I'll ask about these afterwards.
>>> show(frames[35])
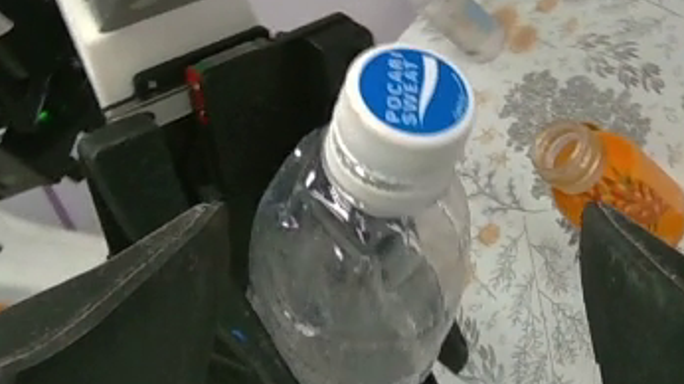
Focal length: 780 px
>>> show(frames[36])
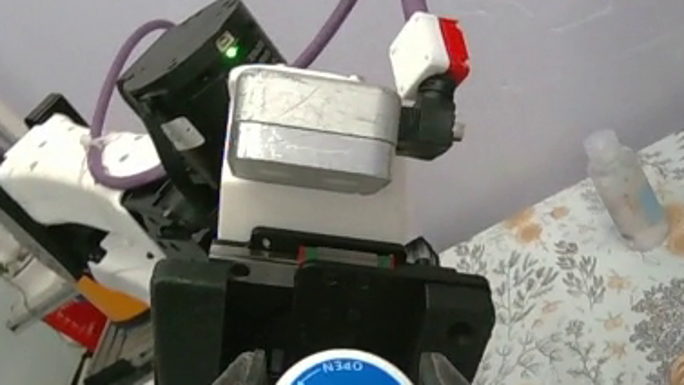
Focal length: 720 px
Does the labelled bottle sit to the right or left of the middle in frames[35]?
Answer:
right
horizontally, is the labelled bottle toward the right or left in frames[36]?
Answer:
right
